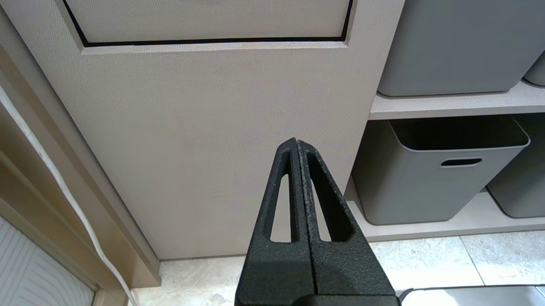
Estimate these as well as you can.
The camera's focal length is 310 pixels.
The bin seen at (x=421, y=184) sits 25.1 inches from the camera.
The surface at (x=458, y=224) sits 31.3 inches from the camera.
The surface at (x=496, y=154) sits 22.8 inches from the camera.
